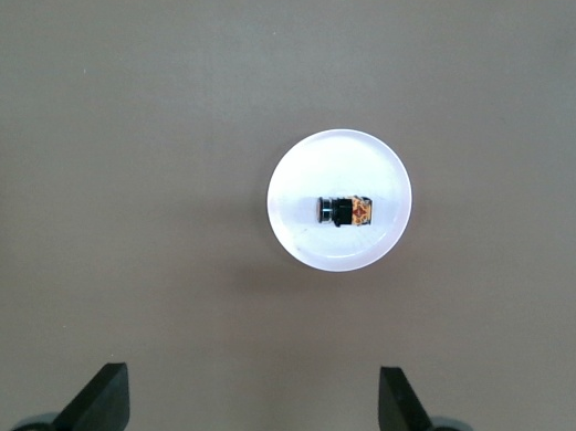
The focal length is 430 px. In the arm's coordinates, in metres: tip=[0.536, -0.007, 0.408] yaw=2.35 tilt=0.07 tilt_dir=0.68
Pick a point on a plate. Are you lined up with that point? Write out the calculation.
Plate: at (335, 164)
Going straight down, the gripper lands at: (276, 210)
Error right in the image ≈ 0.077 m
Error up in the image ≈ 0.058 m
Image right, in the arm's axes = (cos(yaw), sin(yaw)) = (cos(2.35), sin(2.35)) = (-0.703, 0.711)
Image up, in the arm's axes = (-sin(yaw), cos(yaw)) = (-0.711, -0.703)
Move = error right × image right + error up × image up = 0.077 × (-0.703, 0.711) + 0.058 × (-0.711, -0.703) = (-0.095, 0.014) m
Goal = tip + move = (0.536, -0.007) + (-0.095, 0.014) = (0.441, 0.007) m
Length of the move = √((-0.095)² + 0.014²) = 0.096 m
Lined up (within 0.02 m)? 0.096 ≥ 0.02, so no
